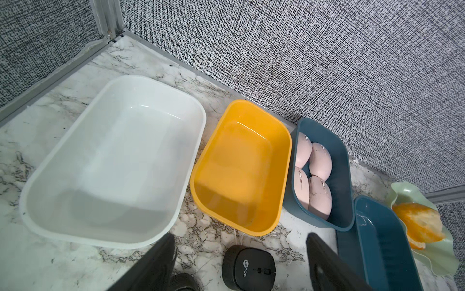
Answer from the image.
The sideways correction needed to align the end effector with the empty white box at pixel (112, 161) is 20.7 centimetres to the left.
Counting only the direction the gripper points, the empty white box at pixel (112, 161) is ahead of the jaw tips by 16.8 centimetres.
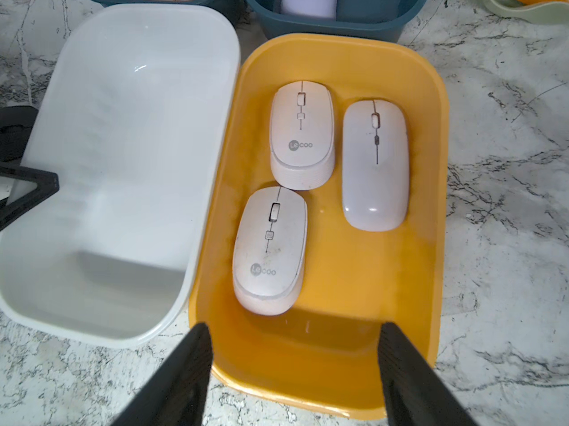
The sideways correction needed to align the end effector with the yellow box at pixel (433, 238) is 8.9 centimetres to the right.
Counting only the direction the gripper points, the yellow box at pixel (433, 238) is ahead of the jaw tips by 10.0 centimetres.
